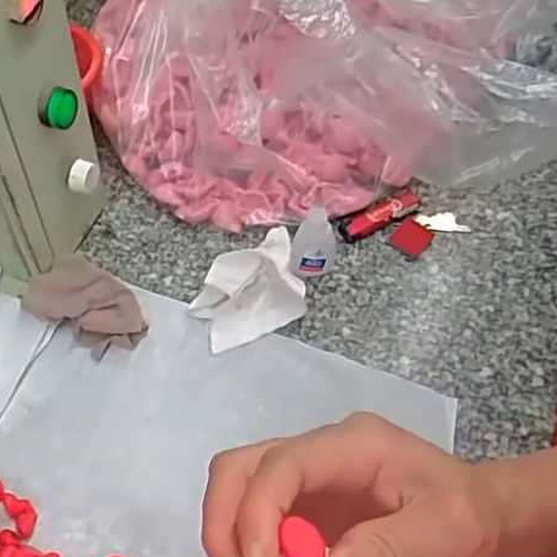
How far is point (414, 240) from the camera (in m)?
0.568
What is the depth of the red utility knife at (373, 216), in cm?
58.4
